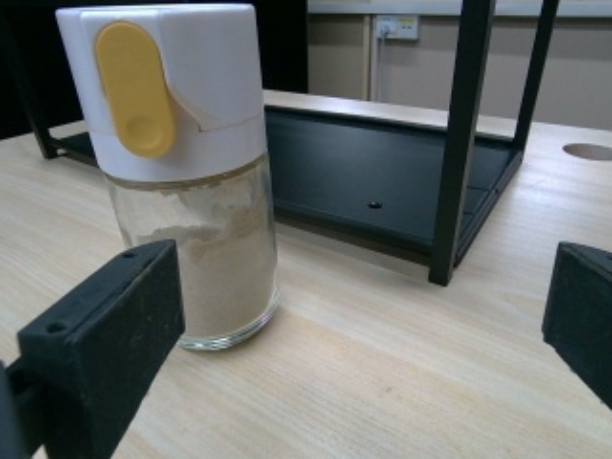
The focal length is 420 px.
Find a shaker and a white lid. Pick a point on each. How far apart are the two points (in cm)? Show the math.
Shaker: pixel (163, 58), depth ≈ 13.6 cm
White lid: pixel (203, 35), depth ≈ 13.8 cm
Difference across the image ≈ 1.5 cm
Depth difference = 13.8 - 13.6 = 0.2 cm
Total distance = √(difference across the image² + depth difference²) = √(1.5² + 0.2²) = 1.5 cm
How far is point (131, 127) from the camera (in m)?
0.141
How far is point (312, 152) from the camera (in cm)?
41.9
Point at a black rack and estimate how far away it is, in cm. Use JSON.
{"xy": [394, 184], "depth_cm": 34.5}
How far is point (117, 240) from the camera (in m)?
0.303
